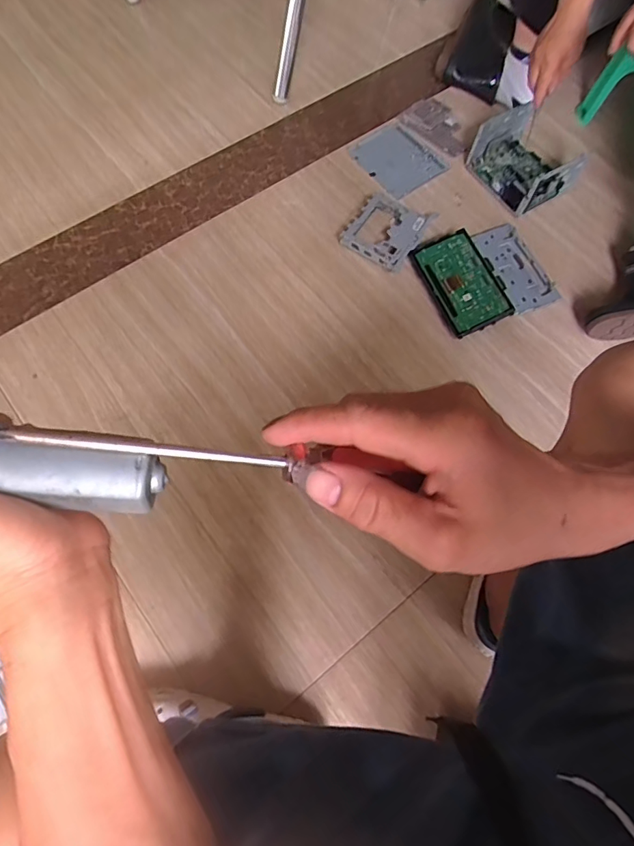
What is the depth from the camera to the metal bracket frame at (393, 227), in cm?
94.6
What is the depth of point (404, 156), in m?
1.004
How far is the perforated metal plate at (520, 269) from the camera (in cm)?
92.4
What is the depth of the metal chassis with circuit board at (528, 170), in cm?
94.7
